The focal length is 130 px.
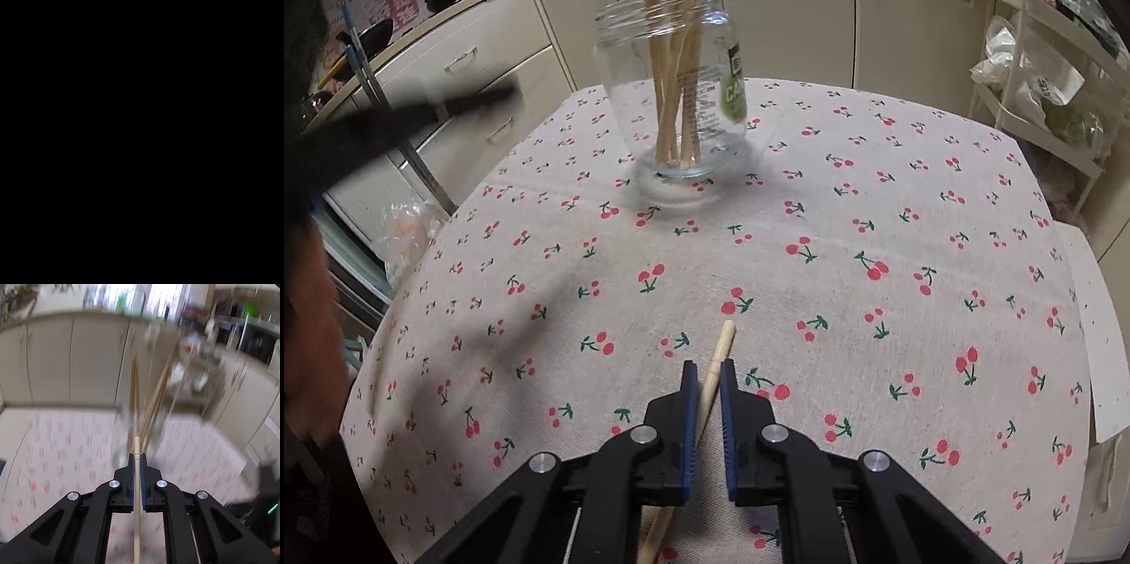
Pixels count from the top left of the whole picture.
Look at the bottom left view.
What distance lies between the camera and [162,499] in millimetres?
70

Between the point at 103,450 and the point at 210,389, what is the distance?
857 millimetres

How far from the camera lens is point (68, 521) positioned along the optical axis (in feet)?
0.144

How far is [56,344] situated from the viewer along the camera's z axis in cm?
64.6

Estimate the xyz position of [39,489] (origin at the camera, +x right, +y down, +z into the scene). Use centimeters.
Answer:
(-16.6, 10.9, 15.2)

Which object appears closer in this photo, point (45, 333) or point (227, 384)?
point (45, 333)

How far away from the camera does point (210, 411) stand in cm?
100.8

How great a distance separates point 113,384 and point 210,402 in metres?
0.781

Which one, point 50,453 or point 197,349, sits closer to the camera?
point 50,453

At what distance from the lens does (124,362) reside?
0.861 m

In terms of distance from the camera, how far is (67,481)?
18.6 centimetres

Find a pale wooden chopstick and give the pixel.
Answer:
(137, 443)

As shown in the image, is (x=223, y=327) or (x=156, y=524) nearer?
(x=156, y=524)

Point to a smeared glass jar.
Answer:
(157, 425)

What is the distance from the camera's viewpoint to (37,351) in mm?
618

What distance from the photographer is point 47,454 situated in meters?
0.209

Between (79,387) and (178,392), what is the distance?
2.357ft

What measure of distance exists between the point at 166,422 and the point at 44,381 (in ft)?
3.144

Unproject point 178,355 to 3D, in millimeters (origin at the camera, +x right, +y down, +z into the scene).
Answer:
(261, -451, 773)
